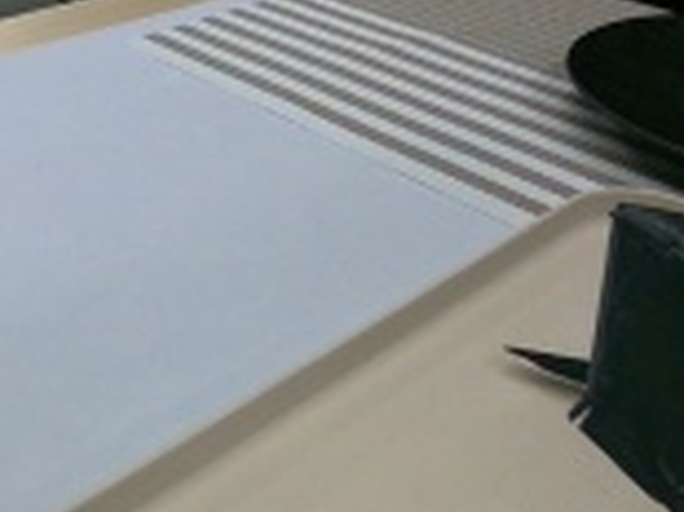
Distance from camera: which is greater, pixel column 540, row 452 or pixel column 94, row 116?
pixel column 94, row 116
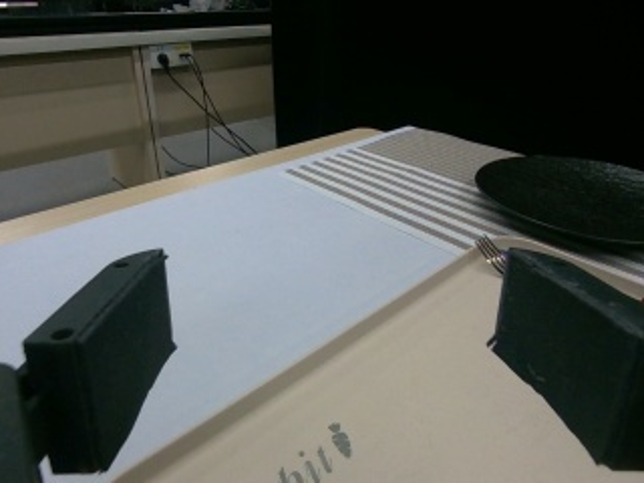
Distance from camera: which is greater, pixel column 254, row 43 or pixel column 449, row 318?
pixel column 254, row 43
